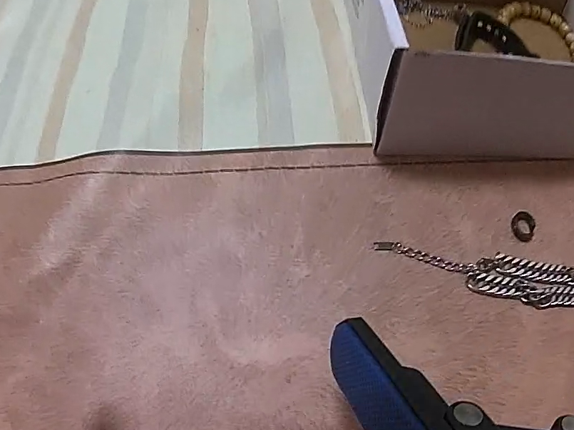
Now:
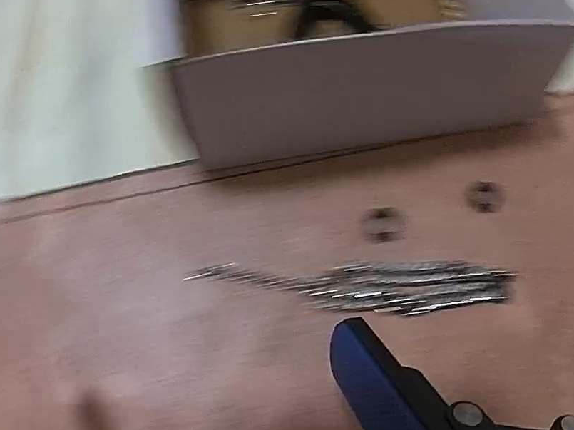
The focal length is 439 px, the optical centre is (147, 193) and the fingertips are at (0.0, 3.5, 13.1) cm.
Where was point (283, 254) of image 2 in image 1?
[445, 240]
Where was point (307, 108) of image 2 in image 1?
[488, 114]
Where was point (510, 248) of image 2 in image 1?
out of view
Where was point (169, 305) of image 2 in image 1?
[349, 273]
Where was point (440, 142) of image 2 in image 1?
[564, 165]
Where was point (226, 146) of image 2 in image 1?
[409, 136]
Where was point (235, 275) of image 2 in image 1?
[406, 252]
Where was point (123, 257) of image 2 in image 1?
[306, 222]
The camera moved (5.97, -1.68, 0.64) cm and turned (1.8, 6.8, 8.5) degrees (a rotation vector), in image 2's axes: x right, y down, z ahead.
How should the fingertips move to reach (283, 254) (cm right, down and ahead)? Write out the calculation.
Match in image 1: (445, 240)
Lens distortion: too large to triangulate
Depth by eye ≈ 16.7 cm
Right of the camera ≈ 5.4 cm
Down from the camera ≈ 2.4 cm
From the fingertips = (right, down, depth) - fingertips = (5.4, 2.4, 16.7) - (0.0, 3.5, 13.1) = (5.4, -1.1, 3.6) cm
Would closing now pinch that exact spot? no
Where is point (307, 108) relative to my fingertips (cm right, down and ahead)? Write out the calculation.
Match in image 1: (488, 114)
Lens distortion: too large to triangulate
Depth by eye ≈ 15.1 cm
Right of the camera ≈ 5.9 cm
Down from the camera ≈ -3.1 cm
From the fingertips = (right, down, depth) - fingertips = (5.9, -3.1, 15.1) - (0.0, 3.5, 13.1) = (5.9, -6.6, 2.0) cm
Would closing now pinch that exact spot? no
